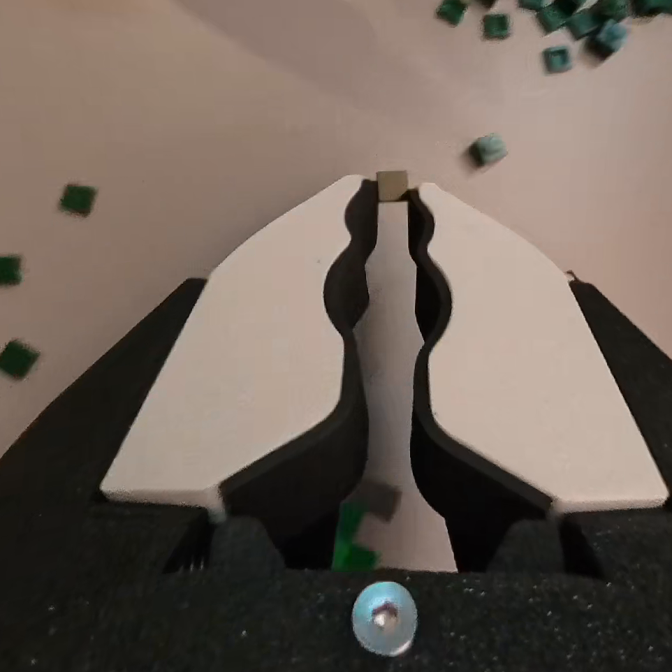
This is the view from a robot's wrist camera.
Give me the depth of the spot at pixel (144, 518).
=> Estimated at 0.068 m.
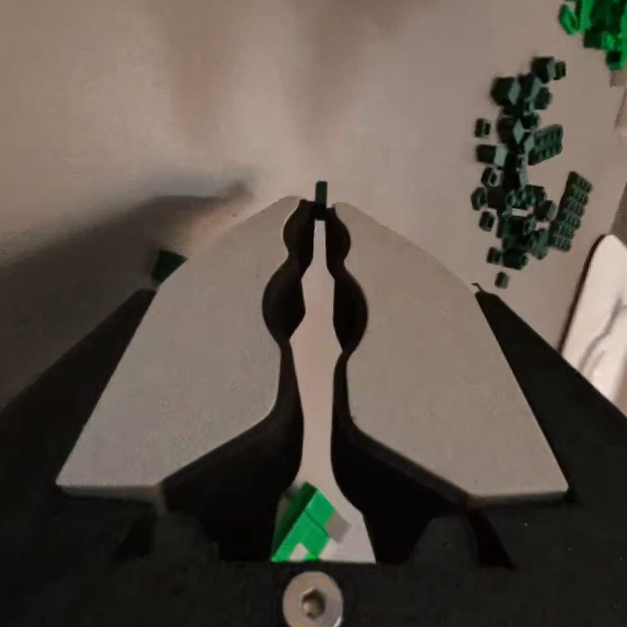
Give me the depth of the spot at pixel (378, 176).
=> Estimated at 0.184 m.
